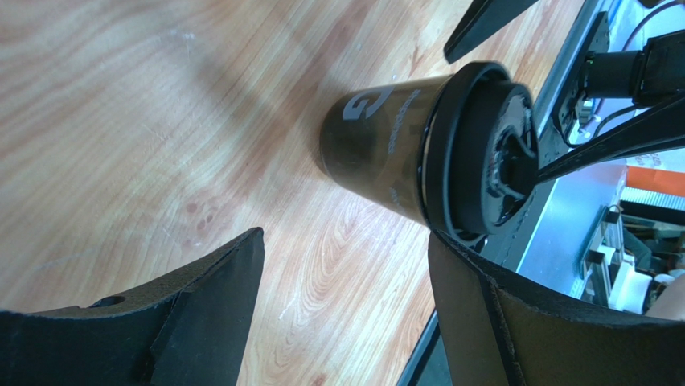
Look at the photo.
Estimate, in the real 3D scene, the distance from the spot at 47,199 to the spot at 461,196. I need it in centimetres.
17.0

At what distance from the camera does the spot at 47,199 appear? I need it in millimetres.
139

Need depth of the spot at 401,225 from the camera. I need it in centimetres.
30.1

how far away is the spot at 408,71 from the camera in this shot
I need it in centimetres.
26.7

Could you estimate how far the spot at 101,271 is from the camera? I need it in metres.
0.157

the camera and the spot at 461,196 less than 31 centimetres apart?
yes

